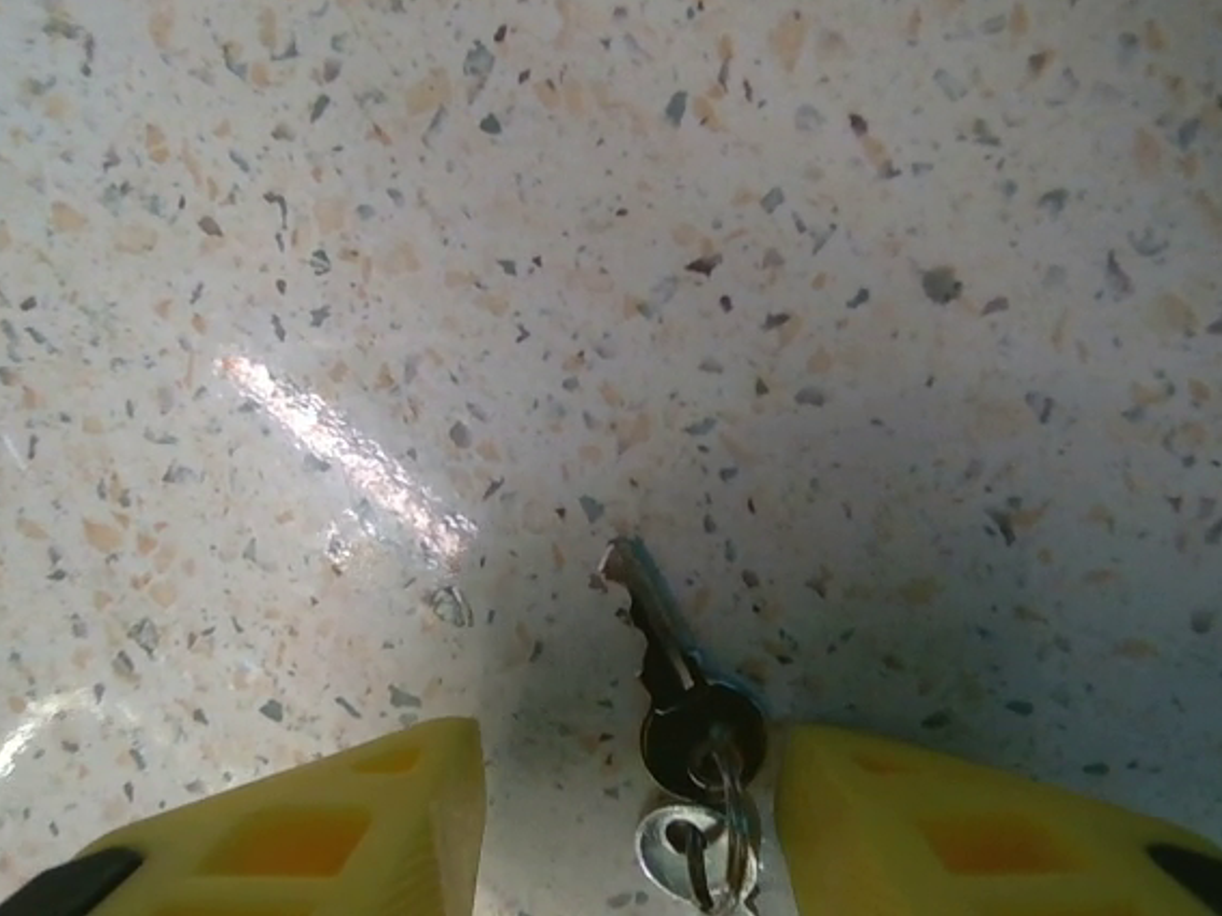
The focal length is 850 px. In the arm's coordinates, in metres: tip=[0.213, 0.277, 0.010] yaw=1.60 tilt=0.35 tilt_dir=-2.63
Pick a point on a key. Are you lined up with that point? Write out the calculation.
Key: pixel (697, 716)
Spot straight below the gripper: (635, 756)
Error right in the picture ≈ 0.006 m
Error up in the picture ≈ 0.006 m
Picture right, in the arm's axes = (cos(yaw), sin(yaw)) = (cos(1.60), sin(1.60)) = (-0.029, 1.000)
Picture up, in the arm's axes = (-sin(yaw), cos(yaw)) = (-1.000, -0.029)
Move = error right * picture right + error up * picture up = 0.006 * (-0.029, 1.000) + 0.006 * (-1.000, -0.029) = (-0.006, 0.006) m
Goal = tip + move = (0.213, 0.277) + (-0.006, 0.006) = (0.207, 0.283) m
Distance to move = sqrt((-0.006)^2 + 0.006^2) = 0.008 m
Lined up (within 0.02 m)? 0.008 < 0.02, so yes
